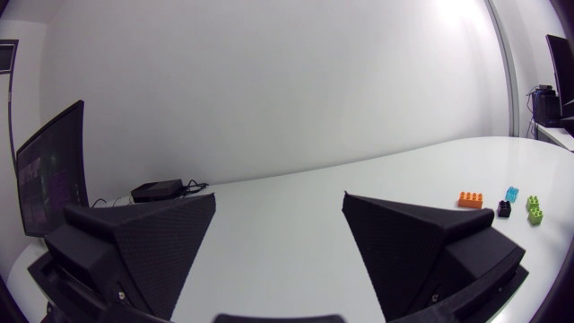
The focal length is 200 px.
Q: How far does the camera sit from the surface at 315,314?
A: It's 19.2 cm away.
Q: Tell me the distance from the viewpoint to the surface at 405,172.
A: The surface at 405,172 sits about 55.0 cm away.
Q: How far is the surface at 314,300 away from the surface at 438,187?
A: They're about 42.4 cm apart.
